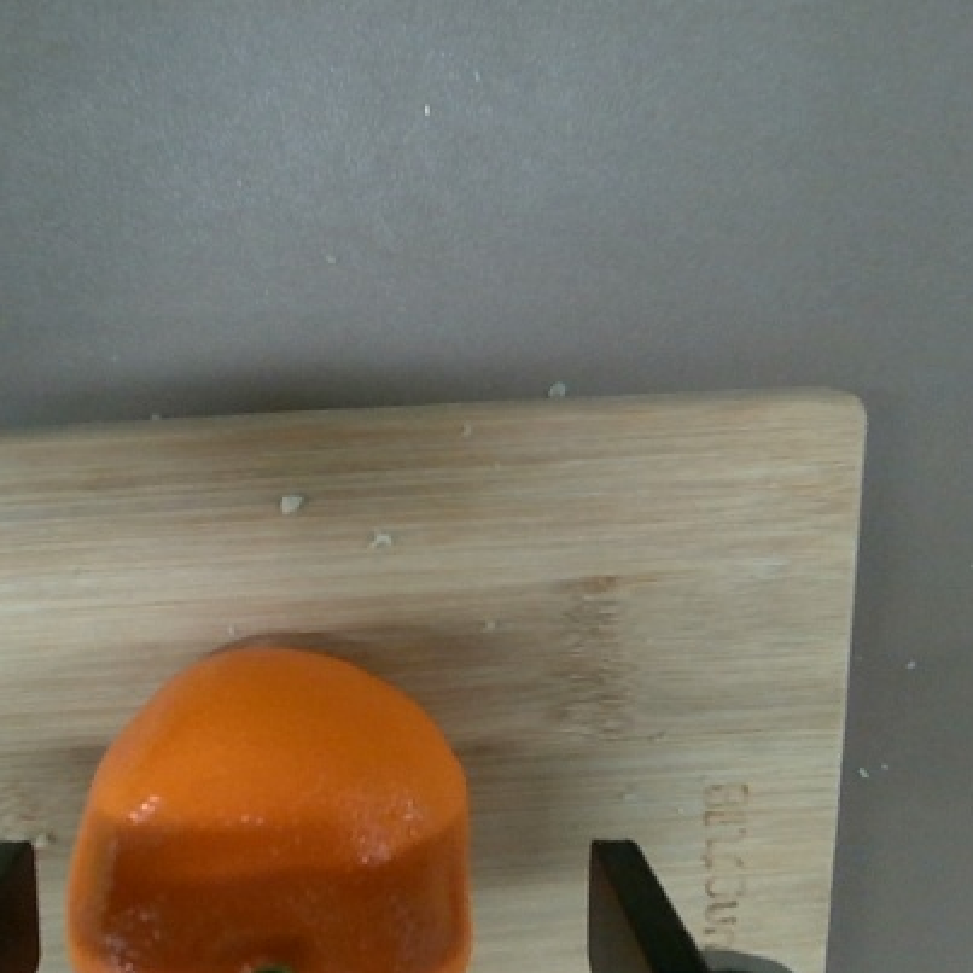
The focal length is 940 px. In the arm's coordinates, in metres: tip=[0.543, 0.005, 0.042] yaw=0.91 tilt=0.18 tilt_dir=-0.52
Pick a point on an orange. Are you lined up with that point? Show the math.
Orange: pixel (266, 889)
Where the gripper would land: (316, 861)
Gap right in the image ≈ -0.006 m
Gap up in the image ≈ 0.011 m, ignoring height (the point only appears below the landing spot because of the viewpoint)
Image right, in the arm's axes = (cos(yaw), sin(yaw)) = (cos(0.91), sin(0.91)) = (0.614, 0.790)
Image up, in the arm's axes = (-sin(yaw), cos(yaw)) = (-0.790, 0.614)
Move = gap right × image right + gap up × image up = -0.006 × (0.614, 0.790) + 0.011 × (-0.790, 0.614) = (-0.012, 0.002) m
Goal = tip + move = (0.543, 0.005) + (-0.012, 0.002) = (0.531, 0.007) m
Distance to move = √((-0.012)² + 0.002²) = 0.012 m
Lined up (within 0.02 m)? 0.012 < 0.02, so yes
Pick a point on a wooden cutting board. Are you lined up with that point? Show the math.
Wooden cutting board: pixel (604, 583)
Where the gripper would land: (316, 861)
Gap right in the image ≈ 0.059 m
Gap up in the image ≈ 0.038 m
Image right, in the arm's axes = (cos(yaw), sin(yaw)) = (cos(0.91), sin(0.91)) = (0.614, 0.790)
Image up, in the arm's axes = (-sin(yaw), cos(yaw)) = (-0.790, 0.614)
Move = gap right × image right + gap up × image up = 0.059 × (0.614, 0.790) + 0.038 × (-0.790, 0.614) = (0.006, 0.070) m
Goal = tip + move = (0.543, 0.005) + (0.006, 0.070) = (0.549, 0.075) m
Distance to move = √(0.006² + 0.070²) = 0.070 m
Lined up (within 0.02 m)? 0.070 ≥ 0.02, so no
